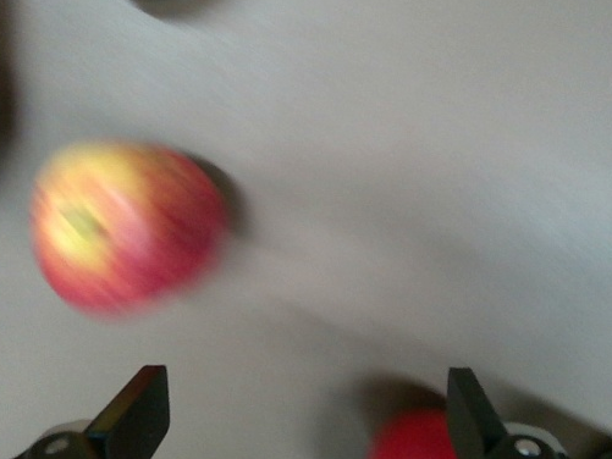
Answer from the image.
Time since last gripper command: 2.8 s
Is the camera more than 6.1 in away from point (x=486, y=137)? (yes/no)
yes
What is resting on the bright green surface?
The surface is actually pale grey, not bright green.
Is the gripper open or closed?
The gripper is open, with its two fingers well apart.
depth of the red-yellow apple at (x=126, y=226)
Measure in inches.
7.4 in
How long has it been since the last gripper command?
2.8 s
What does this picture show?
A blurry view from a gripper's camera shows a red and yellow apple on a pale grey surface, with a partly hidden red object near one of the dark gripper fingers.
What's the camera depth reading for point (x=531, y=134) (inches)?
9.1 in
